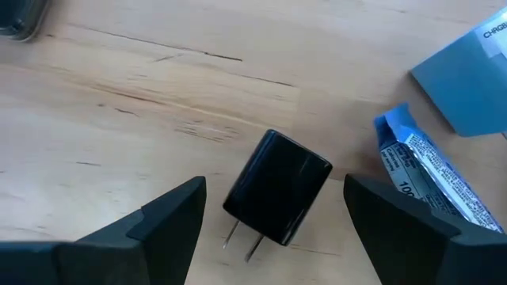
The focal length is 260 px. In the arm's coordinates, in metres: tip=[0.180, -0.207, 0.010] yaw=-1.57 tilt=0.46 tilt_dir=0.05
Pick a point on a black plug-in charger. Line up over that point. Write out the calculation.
Black plug-in charger: at (277, 188)
Where the gripper would land: (279, 186)
Error right in the image ≈ -0.001 m
Error up in the image ≈ 0.000 m
Image right, in the arm's axes = (cos(yaw), sin(yaw)) = (cos(-1.57), sin(-1.57)) = (0.001, -1.000)
Image up, in the arm's axes = (-sin(yaw), cos(yaw)) = (1.000, 0.001)
Move = error right × image right + error up × image up = -0.001 × (0.001, -1.000) + 0.000 × (1.000, 0.001) = (0.000, 0.001) m
Target = tip + move = (0.180, -0.207) + (0.000, 0.001) = (0.180, -0.206) m
Distance to move = √(0.000² + 0.001²) = 0.001 m
Already lined up (within 0.02 m)? 0.001 < 0.02, so yes
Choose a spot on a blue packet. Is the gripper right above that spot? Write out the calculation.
Blue packet: at (424, 171)
Where the gripper would land: (279, 186)
Error right in the image ≈ 0.062 m
Error up in the image ≈ 0.007 m
Image right, in the arm's axes = (cos(yaw), sin(yaw)) = (cos(-1.57), sin(-1.57)) = (0.001, -1.000)
Image up, in the arm's axes = (-sin(yaw), cos(yaw)) = (1.000, 0.001)
Move = error right × image right + error up × image up = 0.062 × (0.001, -1.000) + 0.007 × (1.000, 0.001) = (0.007, -0.062) m
Target = tip + move = (0.180, -0.207) + (0.007, -0.062) = (0.187, -0.269) m
Distance to move = √(0.007² + (-0.062)²) = 0.062 m
Lined up (within 0.02 m)? 0.062 ≥ 0.02, so no
